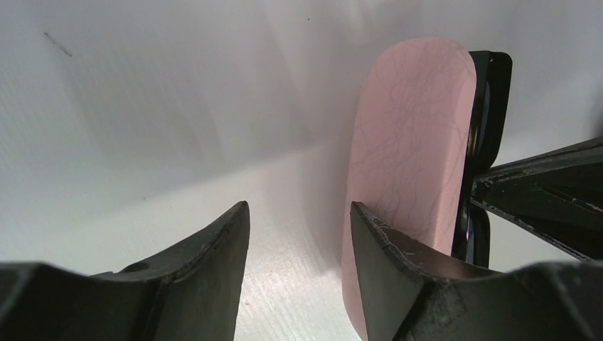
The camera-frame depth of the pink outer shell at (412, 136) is 12.4cm.
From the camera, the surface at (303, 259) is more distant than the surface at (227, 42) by 3.8cm.
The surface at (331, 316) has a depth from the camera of 21.1cm.
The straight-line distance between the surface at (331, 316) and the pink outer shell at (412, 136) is 14.6cm.
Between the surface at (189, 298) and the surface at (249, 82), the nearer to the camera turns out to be the surface at (189, 298).
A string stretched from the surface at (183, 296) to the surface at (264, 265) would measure 12.6cm.
